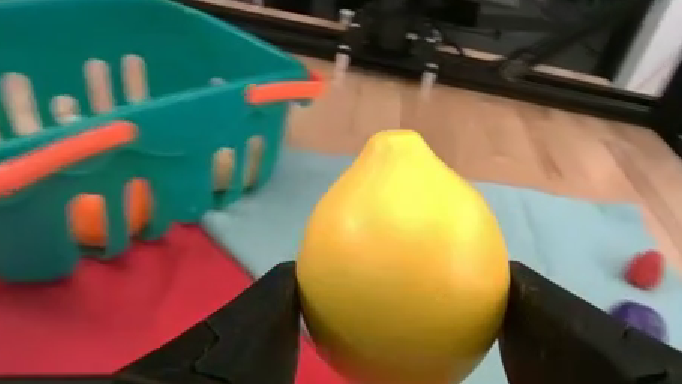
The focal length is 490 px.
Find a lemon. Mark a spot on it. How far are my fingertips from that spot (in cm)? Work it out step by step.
Where the fingertips would meet: pixel (401, 288), depth ≈ 11.0 cm
Lemon: pixel (405, 272), depth ≈ 8.4 cm
Ahead = object depth - fingertip depth = 8.4 - 11.0 = -2.6 cm
Right of the fingertips ≈ -0.2 cm
Down from the fingertips ≈ -0.7 cm
Total distance = √(ahead² + right² + down²) = √((-2.6)² + (-0.2)² + (-0.7)²) = 2.7 cm
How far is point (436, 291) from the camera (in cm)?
8.3
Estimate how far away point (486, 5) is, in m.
0.818
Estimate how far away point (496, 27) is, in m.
0.831
